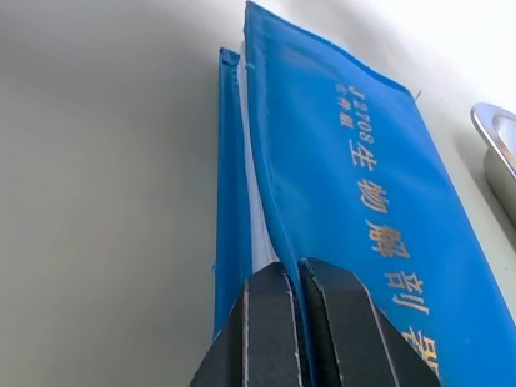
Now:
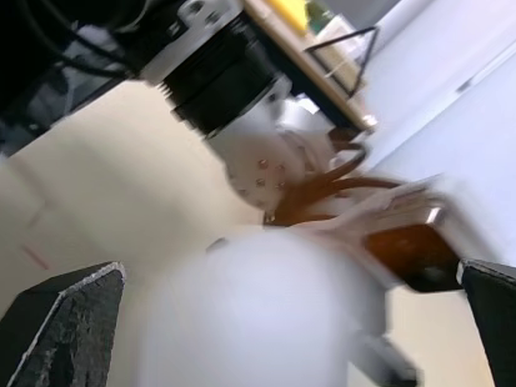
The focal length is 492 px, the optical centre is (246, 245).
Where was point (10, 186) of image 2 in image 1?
out of view
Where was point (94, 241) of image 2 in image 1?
out of view
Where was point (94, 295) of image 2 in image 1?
on the gripper
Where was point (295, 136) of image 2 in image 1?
out of view
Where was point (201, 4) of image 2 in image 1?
out of view
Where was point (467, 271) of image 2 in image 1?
on the gripper
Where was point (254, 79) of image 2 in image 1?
out of view
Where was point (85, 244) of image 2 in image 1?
out of view
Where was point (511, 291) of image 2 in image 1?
on the gripper
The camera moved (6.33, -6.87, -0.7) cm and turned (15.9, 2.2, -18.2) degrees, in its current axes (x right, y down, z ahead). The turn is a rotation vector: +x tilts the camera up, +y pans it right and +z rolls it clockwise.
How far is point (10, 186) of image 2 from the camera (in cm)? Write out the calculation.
In image 1: out of view, so can't triangulate
Depth by eye ≈ 24.4 cm
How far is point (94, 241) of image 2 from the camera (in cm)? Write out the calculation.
In image 1: out of view, so can't triangulate
Depth by eye ≈ 26.2 cm
